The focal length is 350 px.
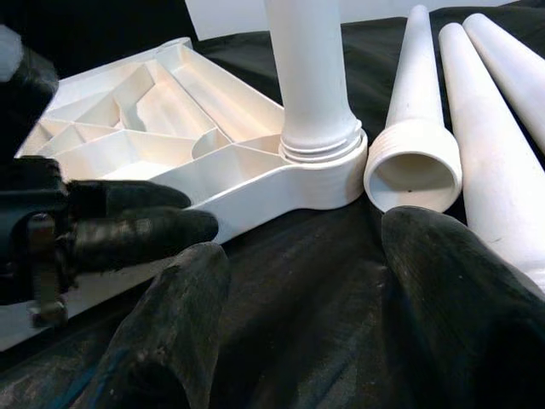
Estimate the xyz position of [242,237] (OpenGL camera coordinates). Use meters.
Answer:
(-0.018, -0.021, -0.197)

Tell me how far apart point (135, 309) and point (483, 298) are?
0.064m

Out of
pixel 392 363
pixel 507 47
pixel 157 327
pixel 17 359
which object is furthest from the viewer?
pixel 507 47

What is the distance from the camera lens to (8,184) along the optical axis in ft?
0.416

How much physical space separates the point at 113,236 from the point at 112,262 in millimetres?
11

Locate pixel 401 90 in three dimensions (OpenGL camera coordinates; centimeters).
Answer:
(8.7, 7.5, -23.4)

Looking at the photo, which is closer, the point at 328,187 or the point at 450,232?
the point at 450,232

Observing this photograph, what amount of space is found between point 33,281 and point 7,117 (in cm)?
6.1

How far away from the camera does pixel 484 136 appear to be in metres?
0.167

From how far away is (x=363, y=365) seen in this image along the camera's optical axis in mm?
123

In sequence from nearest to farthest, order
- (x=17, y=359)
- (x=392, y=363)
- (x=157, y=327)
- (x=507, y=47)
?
(x=157, y=327) < (x=392, y=363) < (x=17, y=359) < (x=507, y=47)

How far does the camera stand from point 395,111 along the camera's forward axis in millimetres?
208

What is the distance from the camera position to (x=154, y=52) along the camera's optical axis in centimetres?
46.1

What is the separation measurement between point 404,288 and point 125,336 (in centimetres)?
7.0

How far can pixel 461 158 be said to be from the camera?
0.555 ft

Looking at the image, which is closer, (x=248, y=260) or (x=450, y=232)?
(x=450, y=232)

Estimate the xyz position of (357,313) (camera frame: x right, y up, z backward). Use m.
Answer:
(0.034, -0.046, -0.140)

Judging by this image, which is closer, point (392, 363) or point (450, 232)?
point (450, 232)

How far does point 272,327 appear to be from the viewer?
0.470ft

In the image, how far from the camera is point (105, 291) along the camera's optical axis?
17.5 centimetres

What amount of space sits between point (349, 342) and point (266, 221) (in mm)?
89

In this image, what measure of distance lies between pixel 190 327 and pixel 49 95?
10.7 cm

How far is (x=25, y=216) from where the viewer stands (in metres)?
0.126
